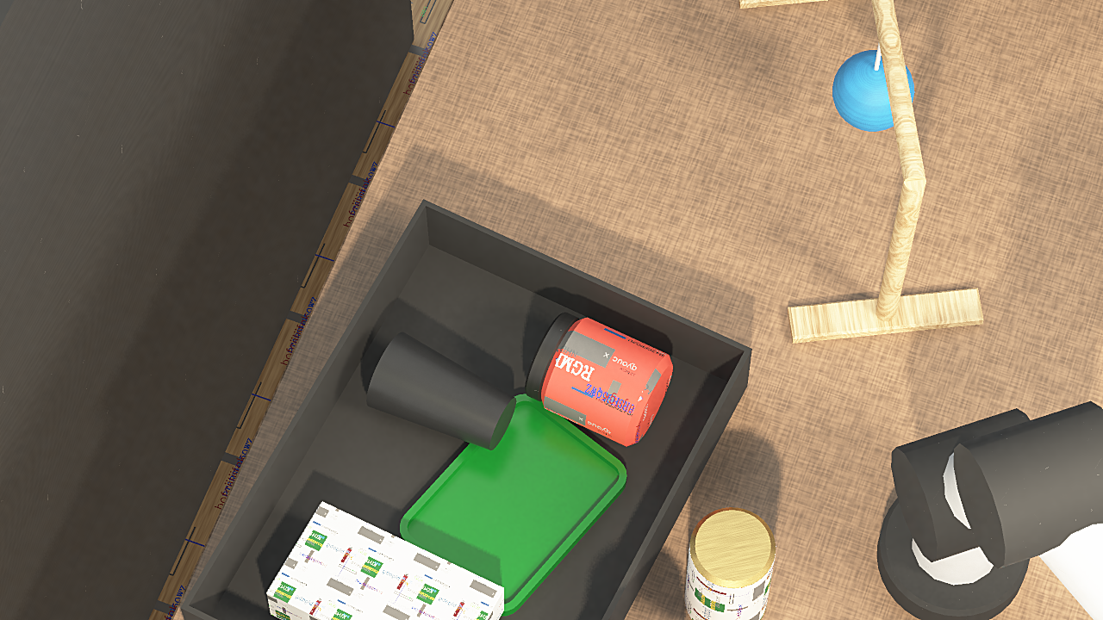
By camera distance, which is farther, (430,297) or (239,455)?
(239,455)

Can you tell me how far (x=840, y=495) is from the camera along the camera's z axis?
2.49m

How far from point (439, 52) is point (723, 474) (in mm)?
463

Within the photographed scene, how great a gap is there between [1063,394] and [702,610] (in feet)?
1.21

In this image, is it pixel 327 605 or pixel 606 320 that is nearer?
pixel 327 605

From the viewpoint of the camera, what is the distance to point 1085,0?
2.69 meters

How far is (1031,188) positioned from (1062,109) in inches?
3.25

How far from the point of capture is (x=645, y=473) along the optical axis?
8.199 feet

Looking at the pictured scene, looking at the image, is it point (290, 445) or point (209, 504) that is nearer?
point (290, 445)

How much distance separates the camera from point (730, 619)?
7.872ft

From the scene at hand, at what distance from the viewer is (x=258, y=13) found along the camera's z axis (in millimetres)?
2967

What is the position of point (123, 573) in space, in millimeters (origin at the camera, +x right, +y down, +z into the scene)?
(-441, 272, 3163)

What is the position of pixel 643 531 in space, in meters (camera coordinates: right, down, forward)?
(0.074, 0.179, 2.477)

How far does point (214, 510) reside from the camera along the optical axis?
132.92 inches

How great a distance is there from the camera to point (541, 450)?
2505 mm

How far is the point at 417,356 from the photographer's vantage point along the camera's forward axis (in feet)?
8.12

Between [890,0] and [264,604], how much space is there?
0.69 m
